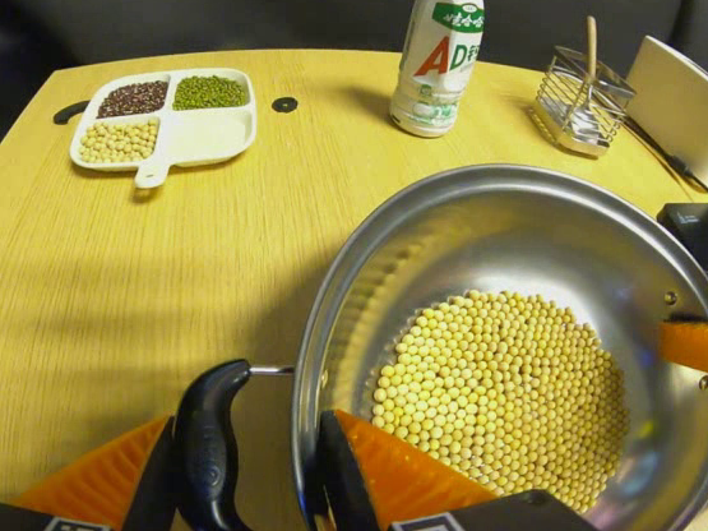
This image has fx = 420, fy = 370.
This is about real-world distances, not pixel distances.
The estimated distance from the spot at [19, 383] to the spot at [407, 403] is 21.0 centimetres.
The z-distance from the camera to the spot at [407, 403] is 19.8 centimetres.
The distance between the lens and the spot at [487, 147] is 37.4 centimetres.
From the spot at [371, 119] to the spot at [487, 147] it is 11.9 centimetres.
Seen from the camera, the spot at [179, 245] lies at a depth of 24.0 centimetres.
The z-distance from the camera to the spot at [526, 50] is 59.1 centimetres.
The direct distance between the spot at [526, 50] and the spot at [116, 215] works out to 71.5 centimetres.
Of the spot at [19, 383] and the spot at [116, 215], the more remote from the camera is the spot at [116, 215].
